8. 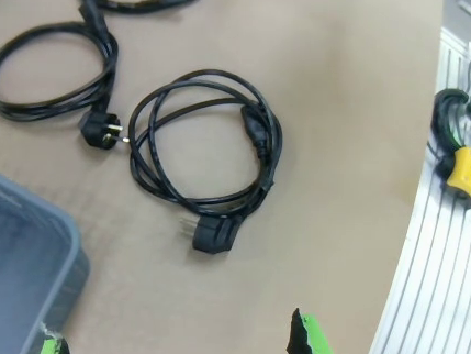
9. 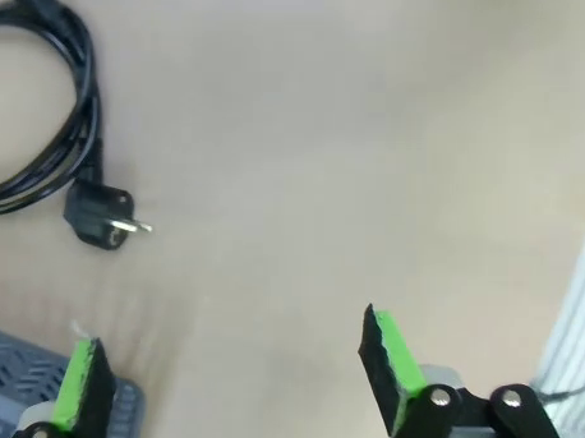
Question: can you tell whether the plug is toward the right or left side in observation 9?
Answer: left

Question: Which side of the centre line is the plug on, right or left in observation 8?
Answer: left

